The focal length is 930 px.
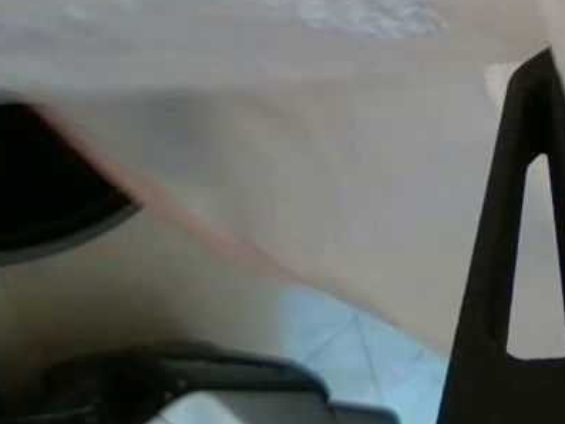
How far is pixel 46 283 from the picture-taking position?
90.3 centimetres

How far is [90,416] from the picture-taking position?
61.9cm

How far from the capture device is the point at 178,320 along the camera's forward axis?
0.99 metres

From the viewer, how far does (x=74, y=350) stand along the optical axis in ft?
3.08
